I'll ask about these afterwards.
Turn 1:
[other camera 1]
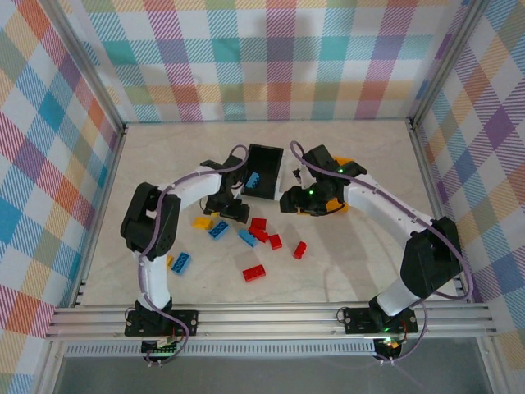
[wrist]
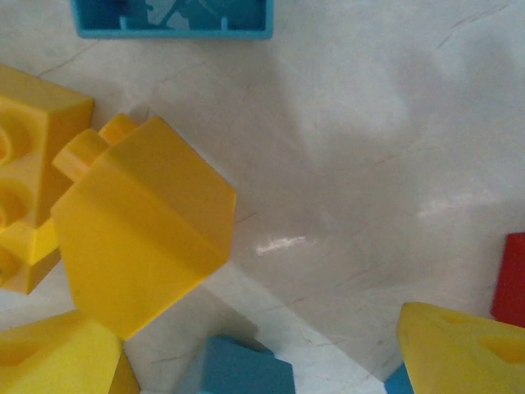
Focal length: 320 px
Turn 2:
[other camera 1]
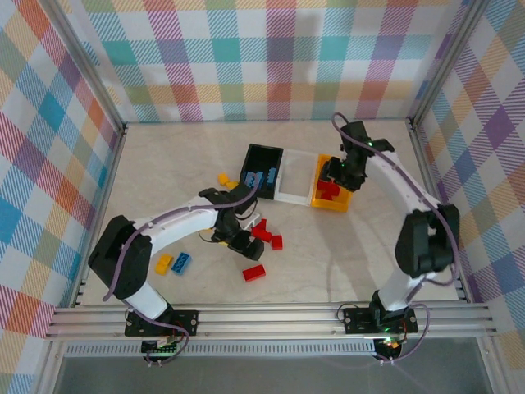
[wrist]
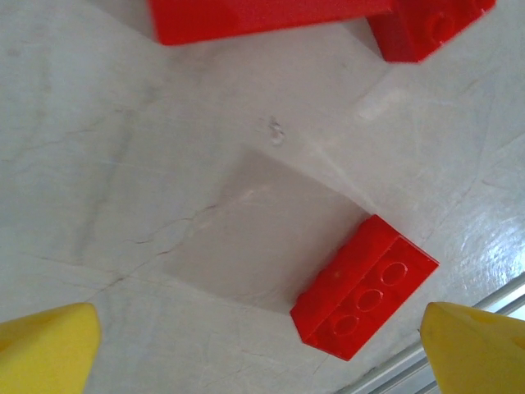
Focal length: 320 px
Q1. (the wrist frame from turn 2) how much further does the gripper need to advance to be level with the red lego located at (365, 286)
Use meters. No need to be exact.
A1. about 0.04 m

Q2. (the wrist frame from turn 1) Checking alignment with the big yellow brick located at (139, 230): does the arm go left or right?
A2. left

